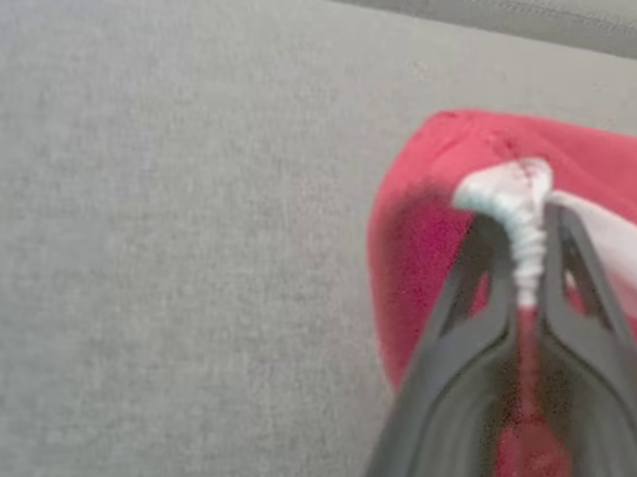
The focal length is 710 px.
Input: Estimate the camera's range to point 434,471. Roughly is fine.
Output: Approximately 0.07 meters.
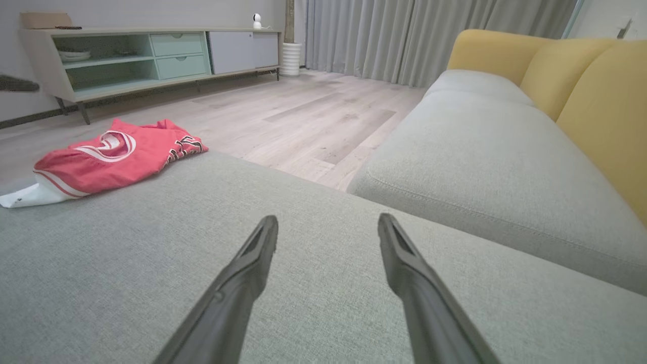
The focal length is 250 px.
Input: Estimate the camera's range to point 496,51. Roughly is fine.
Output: Approximately 2.03 meters.
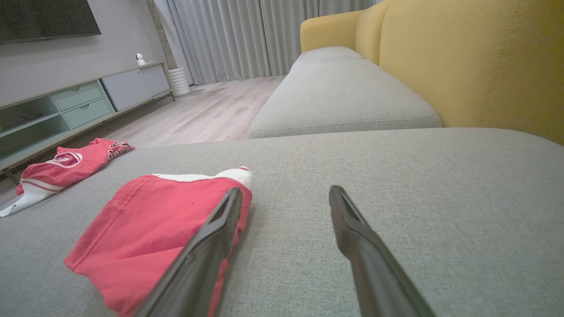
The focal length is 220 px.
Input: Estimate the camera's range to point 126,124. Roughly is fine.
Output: Approximately 2.30 meters.
